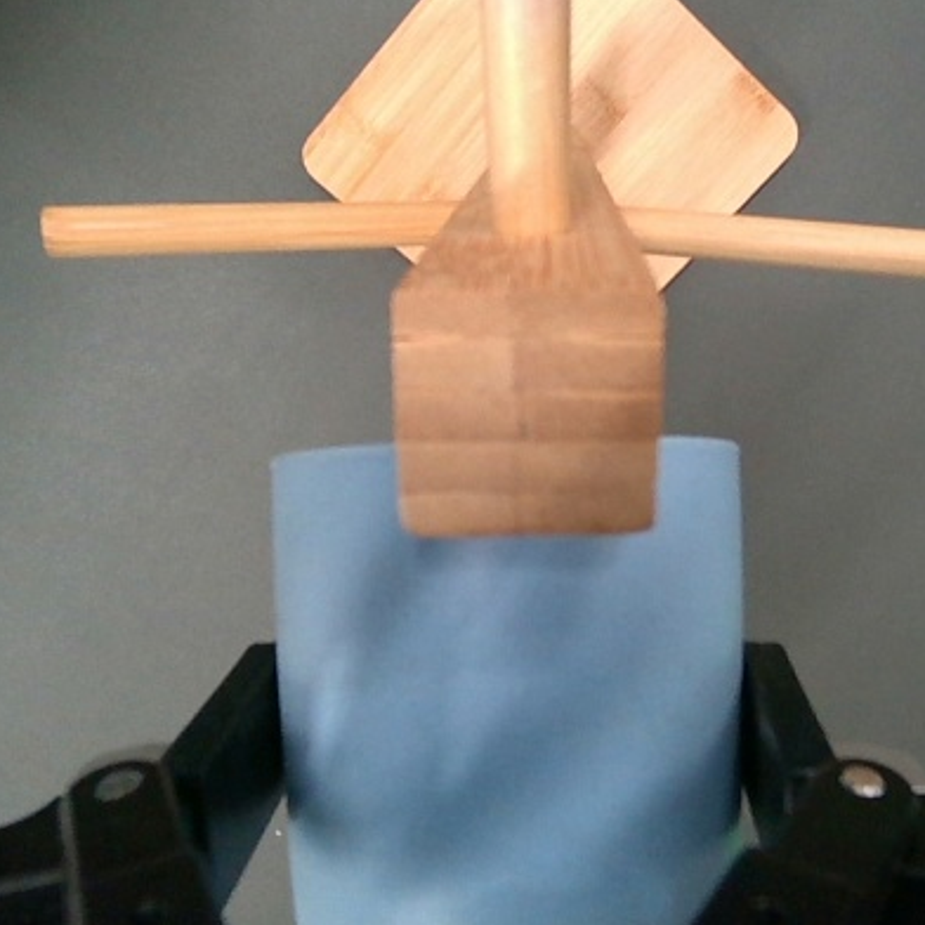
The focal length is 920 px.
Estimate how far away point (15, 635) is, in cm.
48.7
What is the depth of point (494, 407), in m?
0.085
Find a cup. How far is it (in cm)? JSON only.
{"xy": [508, 706], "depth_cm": 11.6}
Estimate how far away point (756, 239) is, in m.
0.183
